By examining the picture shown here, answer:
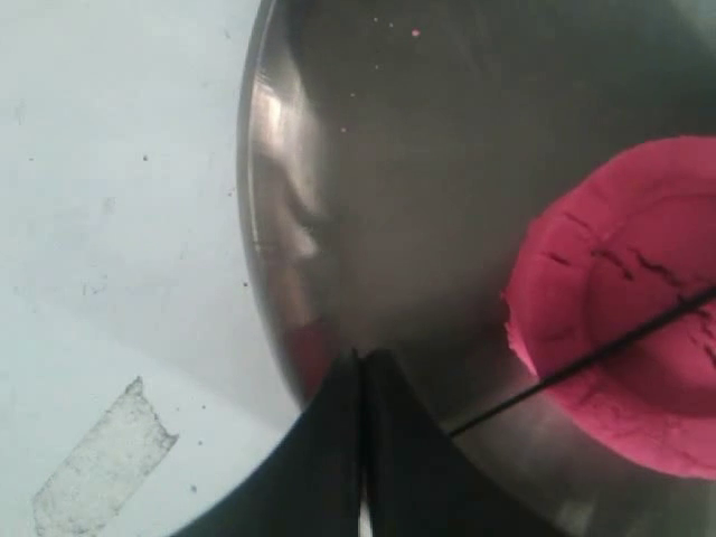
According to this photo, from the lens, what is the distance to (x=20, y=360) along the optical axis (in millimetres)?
154

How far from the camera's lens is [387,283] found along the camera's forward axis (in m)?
0.136

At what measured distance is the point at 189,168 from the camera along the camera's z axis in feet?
0.508

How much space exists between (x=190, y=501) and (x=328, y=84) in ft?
0.364

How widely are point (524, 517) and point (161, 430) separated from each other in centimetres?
10.8

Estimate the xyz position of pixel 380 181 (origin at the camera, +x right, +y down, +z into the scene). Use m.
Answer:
(0.006, -0.016, 0.139)

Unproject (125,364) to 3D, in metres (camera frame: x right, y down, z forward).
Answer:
(-0.062, 0.032, 0.148)

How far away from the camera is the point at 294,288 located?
14.0 centimetres

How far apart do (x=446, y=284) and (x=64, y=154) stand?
0.384 ft

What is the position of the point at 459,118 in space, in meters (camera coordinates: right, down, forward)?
(0.026, -0.031, 0.137)

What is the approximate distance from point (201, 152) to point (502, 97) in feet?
0.270

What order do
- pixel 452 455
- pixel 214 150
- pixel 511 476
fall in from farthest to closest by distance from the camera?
1. pixel 214 150
2. pixel 511 476
3. pixel 452 455

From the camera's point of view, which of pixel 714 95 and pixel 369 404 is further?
pixel 714 95

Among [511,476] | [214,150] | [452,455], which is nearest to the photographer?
[452,455]

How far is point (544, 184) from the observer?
13.2 centimetres

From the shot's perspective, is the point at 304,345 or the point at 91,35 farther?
the point at 91,35

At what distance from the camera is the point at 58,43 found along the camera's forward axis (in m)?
0.171

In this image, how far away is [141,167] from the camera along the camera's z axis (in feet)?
0.517

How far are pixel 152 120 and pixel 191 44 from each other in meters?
0.025

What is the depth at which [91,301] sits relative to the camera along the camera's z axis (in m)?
0.154

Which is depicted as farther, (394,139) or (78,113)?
(78,113)

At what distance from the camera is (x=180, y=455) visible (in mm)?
141

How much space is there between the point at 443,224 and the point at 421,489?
7.7 cm
